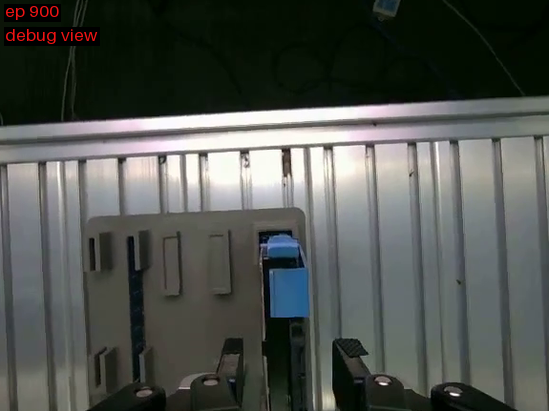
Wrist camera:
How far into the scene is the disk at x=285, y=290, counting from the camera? 20.3 cm.
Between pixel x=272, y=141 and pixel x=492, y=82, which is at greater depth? Pixel x=492, y=82.
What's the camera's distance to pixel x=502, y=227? 36.4 cm.
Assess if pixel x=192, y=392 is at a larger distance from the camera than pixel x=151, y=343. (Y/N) N.
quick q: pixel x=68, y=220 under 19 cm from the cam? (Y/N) N.
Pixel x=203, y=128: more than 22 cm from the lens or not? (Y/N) Y.
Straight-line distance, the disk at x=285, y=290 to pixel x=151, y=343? 21.1 cm.
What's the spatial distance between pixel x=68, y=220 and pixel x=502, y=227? 42.0 cm.
